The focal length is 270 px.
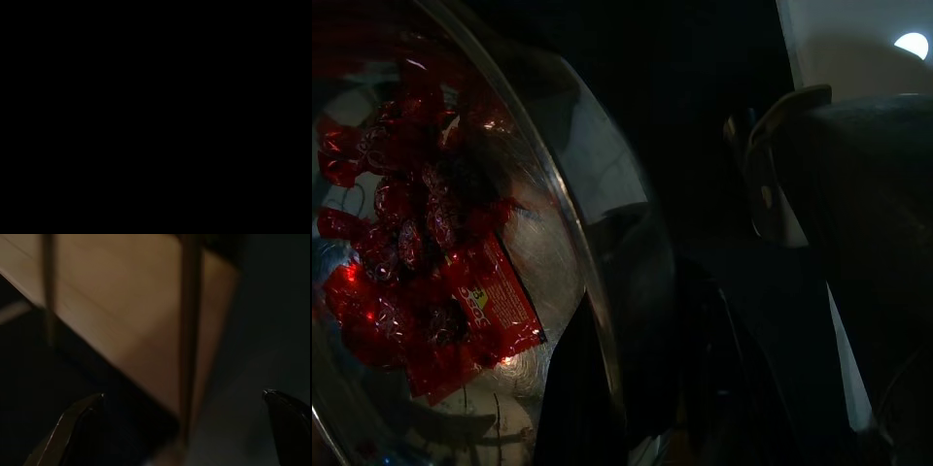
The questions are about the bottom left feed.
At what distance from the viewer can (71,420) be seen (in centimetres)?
8.3

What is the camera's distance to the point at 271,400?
10.7 centimetres

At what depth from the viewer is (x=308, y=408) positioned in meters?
0.087

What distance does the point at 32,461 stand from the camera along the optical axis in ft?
0.232

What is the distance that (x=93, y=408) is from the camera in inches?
3.61

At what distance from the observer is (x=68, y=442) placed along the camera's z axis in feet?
0.244
